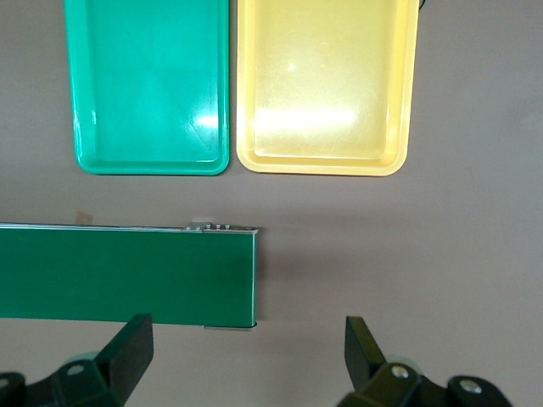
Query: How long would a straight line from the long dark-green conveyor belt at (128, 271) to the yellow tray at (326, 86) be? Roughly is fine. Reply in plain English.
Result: Roughly 42 centimeters in a straight line.
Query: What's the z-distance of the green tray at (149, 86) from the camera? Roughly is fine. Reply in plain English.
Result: It's roughly 53 centimeters from the lens.
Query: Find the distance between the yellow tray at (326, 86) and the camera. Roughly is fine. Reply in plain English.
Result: It's about 52 centimeters away.
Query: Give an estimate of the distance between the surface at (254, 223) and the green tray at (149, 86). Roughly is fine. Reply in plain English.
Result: ~28 centimeters
